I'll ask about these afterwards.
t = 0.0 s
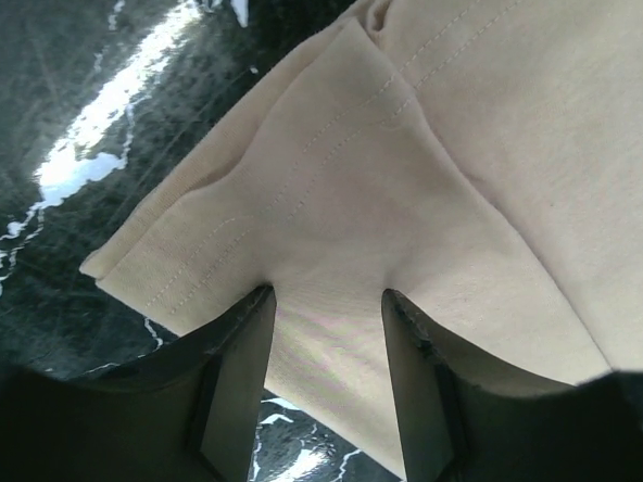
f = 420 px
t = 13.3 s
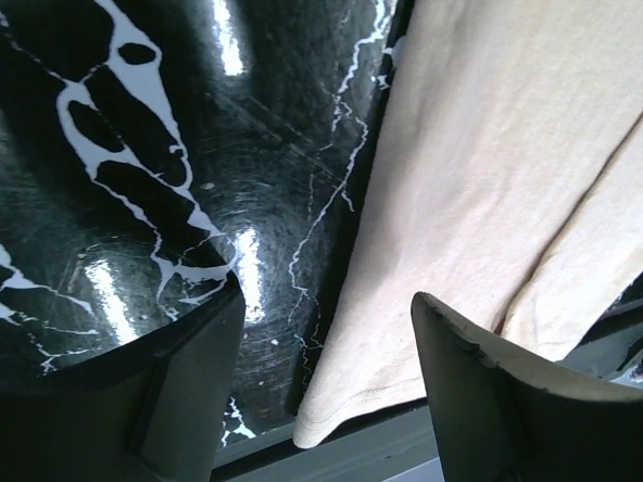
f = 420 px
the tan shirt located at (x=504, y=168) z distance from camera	15.9 centimetres.
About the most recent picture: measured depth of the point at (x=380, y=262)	15.6 centimetres.
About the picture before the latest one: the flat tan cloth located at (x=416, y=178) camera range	13.2 centimetres.
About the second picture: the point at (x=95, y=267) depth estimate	12.1 centimetres.
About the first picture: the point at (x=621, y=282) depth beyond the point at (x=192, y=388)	9.2 centimetres.
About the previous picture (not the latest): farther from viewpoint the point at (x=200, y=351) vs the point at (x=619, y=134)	The point at (x=619, y=134).
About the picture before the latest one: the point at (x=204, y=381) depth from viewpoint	7.6 centimetres.
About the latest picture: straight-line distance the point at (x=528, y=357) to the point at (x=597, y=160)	13.2 centimetres.
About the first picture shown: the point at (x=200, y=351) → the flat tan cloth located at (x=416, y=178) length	8.2 centimetres.
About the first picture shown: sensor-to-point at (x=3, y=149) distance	12.1 centimetres.
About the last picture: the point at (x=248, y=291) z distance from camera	15.1 centimetres.
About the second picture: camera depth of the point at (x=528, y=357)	8.7 centimetres.
